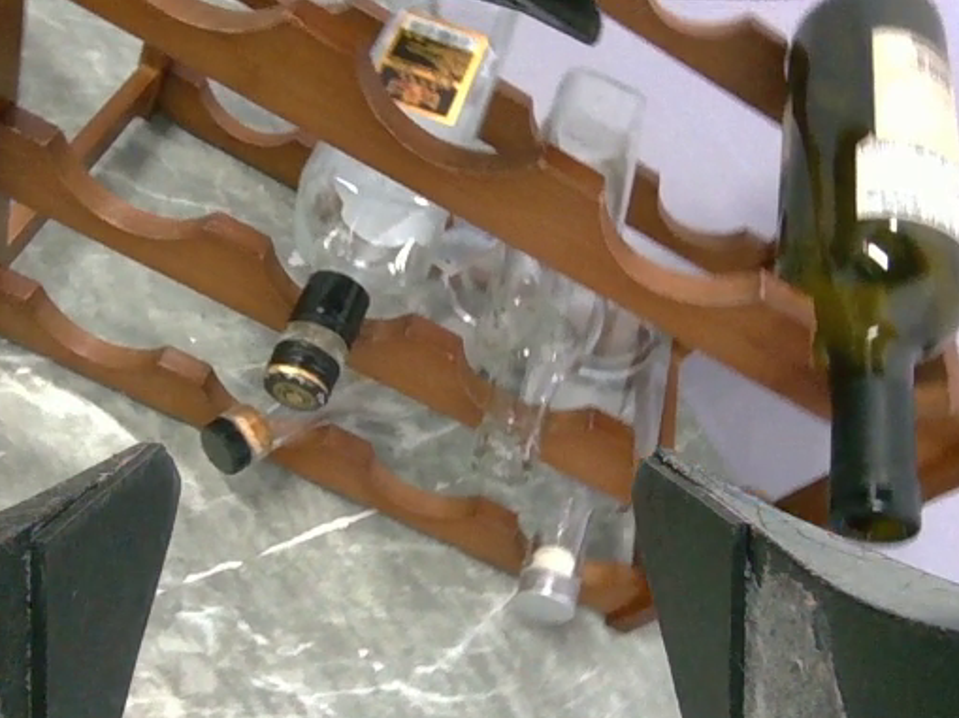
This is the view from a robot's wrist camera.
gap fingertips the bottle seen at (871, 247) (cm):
25.1
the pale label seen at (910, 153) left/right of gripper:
right
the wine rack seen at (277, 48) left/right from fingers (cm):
left 4.6
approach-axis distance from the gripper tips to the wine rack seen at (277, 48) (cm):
16.8
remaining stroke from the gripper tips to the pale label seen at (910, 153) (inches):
7.8
